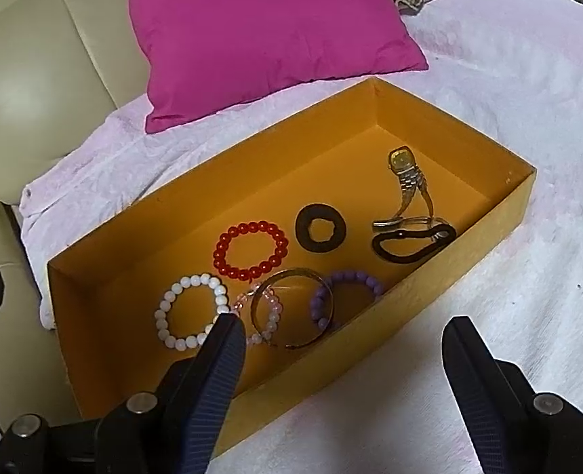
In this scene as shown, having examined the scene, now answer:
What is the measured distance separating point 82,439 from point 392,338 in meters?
0.24

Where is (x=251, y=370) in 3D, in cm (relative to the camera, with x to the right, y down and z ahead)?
(-3.0, 9.4, 28.3)

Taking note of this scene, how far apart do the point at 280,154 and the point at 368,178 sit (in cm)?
8.6

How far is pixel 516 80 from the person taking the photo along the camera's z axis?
497 mm

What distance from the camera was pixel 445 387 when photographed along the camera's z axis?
0.820 ft

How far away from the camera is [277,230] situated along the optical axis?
1.162 feet

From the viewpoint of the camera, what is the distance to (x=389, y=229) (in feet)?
1.10

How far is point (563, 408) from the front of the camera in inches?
2.60

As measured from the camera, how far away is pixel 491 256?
1.004 feet

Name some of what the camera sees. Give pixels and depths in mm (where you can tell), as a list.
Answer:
- black ring (320, 227)
- purple bead bracelet (344, 287)
- white bead bracelet (191, 311)
- gold watch (404, 175): 368 mm
- orange box (144, 223): 350 mm
- black clip (411, 243): 323 mm

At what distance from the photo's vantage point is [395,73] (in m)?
0.53

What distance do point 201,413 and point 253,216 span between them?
0.30m

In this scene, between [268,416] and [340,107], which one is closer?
[268,416]

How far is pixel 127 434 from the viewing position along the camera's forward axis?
6.9 centimetres

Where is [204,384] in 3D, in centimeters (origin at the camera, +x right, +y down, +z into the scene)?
(-2.0, 3.3, 8.8)

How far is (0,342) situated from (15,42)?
0.41 metres

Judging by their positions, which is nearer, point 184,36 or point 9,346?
point 9,346

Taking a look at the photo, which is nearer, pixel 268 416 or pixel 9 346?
pixel 268 416
